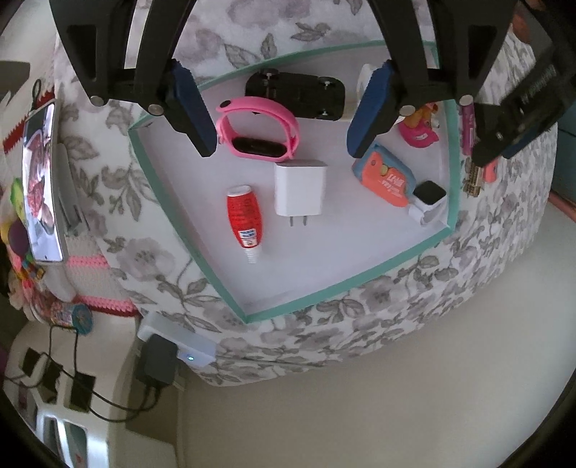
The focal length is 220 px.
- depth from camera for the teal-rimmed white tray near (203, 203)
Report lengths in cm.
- 19.1 centimetres
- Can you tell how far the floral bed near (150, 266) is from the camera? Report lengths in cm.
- 21.3 centimetres
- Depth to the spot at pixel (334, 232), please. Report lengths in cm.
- 22.8 centimetres
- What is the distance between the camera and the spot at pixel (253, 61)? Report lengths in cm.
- 14.8 centimetres
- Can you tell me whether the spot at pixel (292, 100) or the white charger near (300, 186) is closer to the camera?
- the spot at pixel (292, 100)
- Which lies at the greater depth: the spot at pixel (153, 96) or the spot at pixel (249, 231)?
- the spot at pixel (249, 231)
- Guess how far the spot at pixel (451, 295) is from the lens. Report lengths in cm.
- 37.0 centimetres
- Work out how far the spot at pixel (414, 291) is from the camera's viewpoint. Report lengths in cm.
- 29.8 centimetres
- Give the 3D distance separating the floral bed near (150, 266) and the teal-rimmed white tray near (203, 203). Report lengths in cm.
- 10.6 centimetres
